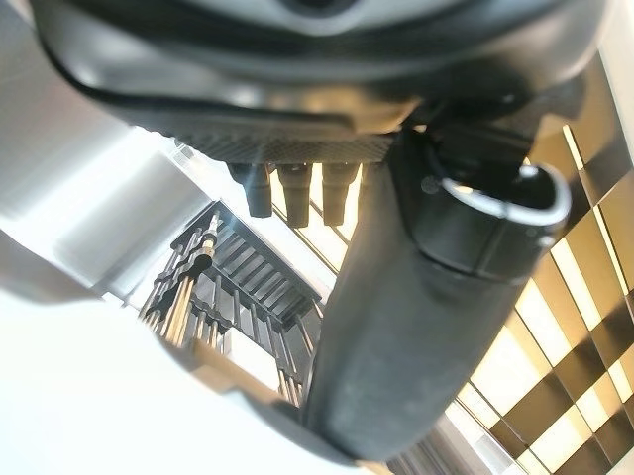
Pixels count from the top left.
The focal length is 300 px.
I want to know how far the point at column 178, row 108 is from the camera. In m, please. about 0.051 meters
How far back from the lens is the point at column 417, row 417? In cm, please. about 7.6 centimeters
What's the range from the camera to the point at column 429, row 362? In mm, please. about 64 millimeters
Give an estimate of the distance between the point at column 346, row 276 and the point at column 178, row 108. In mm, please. about 45 millimeters
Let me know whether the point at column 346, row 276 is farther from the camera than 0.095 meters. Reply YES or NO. NO
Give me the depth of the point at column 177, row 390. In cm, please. about 7.3 centimeters
